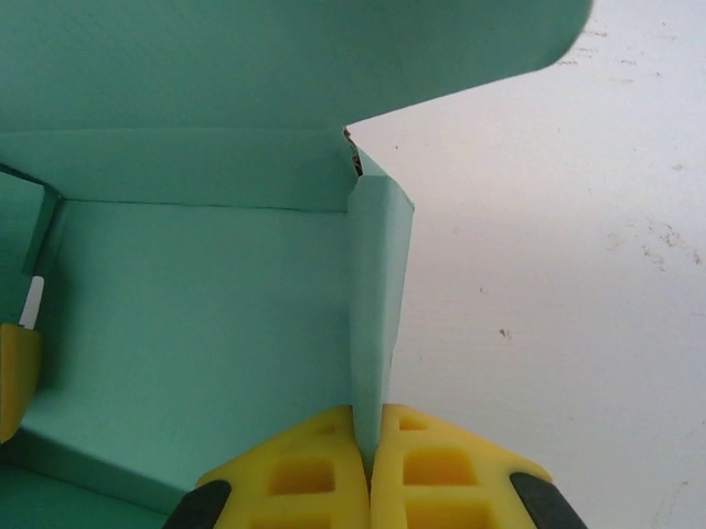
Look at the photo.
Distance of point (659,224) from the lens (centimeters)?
~20.7 centimeters

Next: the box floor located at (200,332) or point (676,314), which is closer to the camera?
the box floor located at (200,332)

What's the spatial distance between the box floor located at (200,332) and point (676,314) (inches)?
~7.9 inches

